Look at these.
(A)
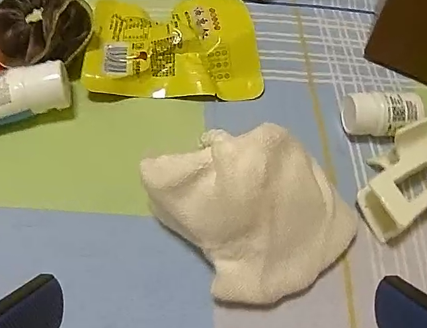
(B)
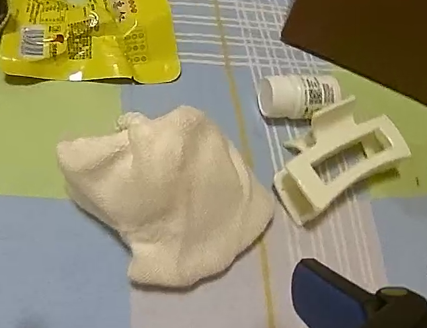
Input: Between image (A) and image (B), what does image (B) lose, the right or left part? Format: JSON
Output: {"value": "left"}
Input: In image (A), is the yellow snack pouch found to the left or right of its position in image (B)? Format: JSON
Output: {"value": "right"}
